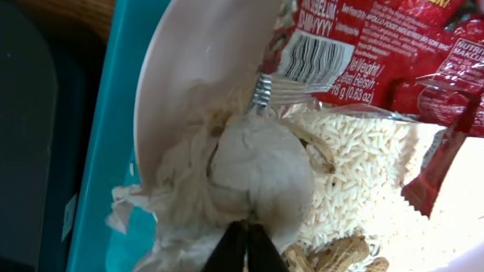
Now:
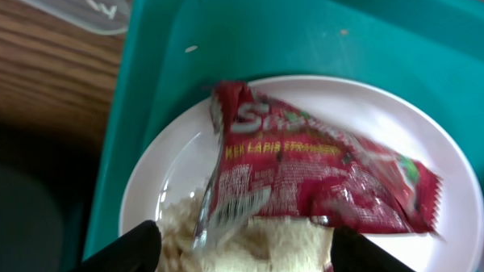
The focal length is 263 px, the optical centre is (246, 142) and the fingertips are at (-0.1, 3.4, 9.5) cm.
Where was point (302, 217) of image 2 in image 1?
[380, 111]
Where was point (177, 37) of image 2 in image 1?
out of view
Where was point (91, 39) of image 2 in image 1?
out of view
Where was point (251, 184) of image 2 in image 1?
[335, 25]
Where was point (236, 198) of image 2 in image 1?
[316, 38]
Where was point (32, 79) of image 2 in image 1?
out of view
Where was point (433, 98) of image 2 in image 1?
out of view
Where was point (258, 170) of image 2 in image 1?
[347, 4]
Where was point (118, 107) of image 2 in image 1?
out of view
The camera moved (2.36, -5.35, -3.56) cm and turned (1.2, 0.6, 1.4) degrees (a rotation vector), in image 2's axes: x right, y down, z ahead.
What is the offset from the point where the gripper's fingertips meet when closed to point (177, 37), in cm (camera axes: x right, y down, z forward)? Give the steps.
Match in image 1: out of view, so can't triangulate
Depth ~ 12.4 cm
Right of the camera = (x - centre x) * depth / focal length = (177 - 246) * 12.4 / 263 = -3.3 cm
Down from the camera = (y - centre y) * depth / focal length = (37 - 142) * 12.4 / 263 = -5.0 cm
Offset = (right, down, depth) - fingertips = (-3.3, -5.0, 12.4) - (-0.1, 3.4, 9.5) = (-3.2, -8.4, 2.9) cm
Between the fingers? no
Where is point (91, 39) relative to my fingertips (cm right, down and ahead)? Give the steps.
Match in image 1: out of view, so can't triangulate
Depth ~ 13.1 cm
Right of the camera = (x - centre x) * depth / focal length = (91 - 246) * 13.1 / 263 = -7.7 cm
Down from the camera = (y - centre y) * depth / focal length = (39 - 142) * 13.1 / 263 = -5.1 cm
Offset = (right, down, depth) - fingertips = (-7.7, -5.1, 13.1) - (-0.1, 3.4, 9.5) = (-7.6, -8.5, 3.6) cm
Between the fingers? no
